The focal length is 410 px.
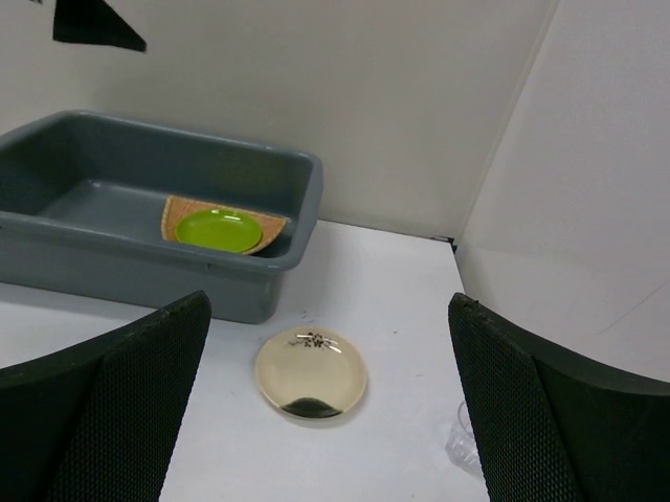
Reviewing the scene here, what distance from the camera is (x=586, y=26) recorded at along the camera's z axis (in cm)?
56.8

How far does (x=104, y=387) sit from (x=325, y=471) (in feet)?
1.45

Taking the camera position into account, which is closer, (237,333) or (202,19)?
(237,333)

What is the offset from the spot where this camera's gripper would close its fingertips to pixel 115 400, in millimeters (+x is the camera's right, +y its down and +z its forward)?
(-44, 14, -60)

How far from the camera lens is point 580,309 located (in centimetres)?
48.4

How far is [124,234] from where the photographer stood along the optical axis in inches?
20.11

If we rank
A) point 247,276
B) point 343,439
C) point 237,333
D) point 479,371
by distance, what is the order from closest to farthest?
point 479,371
point 343,439
point 247,276
point 237,333

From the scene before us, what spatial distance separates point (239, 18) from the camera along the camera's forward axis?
69.0 cm

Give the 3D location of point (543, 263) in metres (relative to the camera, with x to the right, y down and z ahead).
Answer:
(0.282, 0.021, 0.577)

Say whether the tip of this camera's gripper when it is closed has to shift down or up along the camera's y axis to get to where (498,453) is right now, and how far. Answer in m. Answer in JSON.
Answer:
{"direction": "down", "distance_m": 0.032}

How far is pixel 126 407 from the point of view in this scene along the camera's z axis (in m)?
0.09

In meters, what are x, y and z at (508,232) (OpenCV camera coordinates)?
(0.280, -0.026, 0.701)

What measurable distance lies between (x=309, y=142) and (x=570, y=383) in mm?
791

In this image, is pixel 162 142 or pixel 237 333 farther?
pixel 162 142

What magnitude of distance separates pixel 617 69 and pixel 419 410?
0.49 metres

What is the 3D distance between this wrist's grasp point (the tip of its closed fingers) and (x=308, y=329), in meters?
0.48

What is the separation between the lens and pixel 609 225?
1.506ft

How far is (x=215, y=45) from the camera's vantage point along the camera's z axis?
71.8 centimetres

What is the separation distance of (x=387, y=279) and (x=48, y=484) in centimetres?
70.4

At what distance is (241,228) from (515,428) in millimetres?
710

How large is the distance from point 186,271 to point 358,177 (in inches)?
17.12

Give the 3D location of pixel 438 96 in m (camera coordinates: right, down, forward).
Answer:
(0.172, -0.278, 0.751)

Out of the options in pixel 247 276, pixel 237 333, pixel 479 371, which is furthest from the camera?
pixel 237 333

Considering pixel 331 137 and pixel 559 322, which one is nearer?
pixel 559 322

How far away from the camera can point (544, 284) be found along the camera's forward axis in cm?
56.5

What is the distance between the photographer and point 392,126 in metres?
0.79

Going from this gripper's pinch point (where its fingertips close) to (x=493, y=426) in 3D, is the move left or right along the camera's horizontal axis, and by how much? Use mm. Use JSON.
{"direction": "right", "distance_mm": 44}
